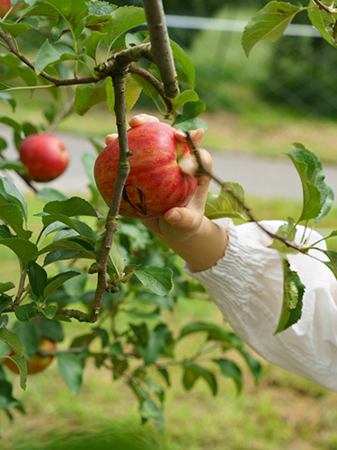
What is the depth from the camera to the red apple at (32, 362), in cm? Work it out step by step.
Edge pixels: (6, 366), (56, 344)
True size across the line of sight ≈ 10.9 cm
Apparent size = √((56 - 6)² + (366 - 344)²) = 55 px
Focal length ≈ 580 px
Distance from the camera = focal length · true size / apparent size = 580 · 10.9 / 55 = 114.9 cm
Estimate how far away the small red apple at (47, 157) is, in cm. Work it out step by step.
Edge pixels: (19, 157), (70, 157)
True size across the line of sight ≈ 10.9 cm
Apparent size = 70 - 19 = 51 px
Distance from the camera = focal length · true size / apparent size = 580 · 10.9 / 51 = 124.0 cm
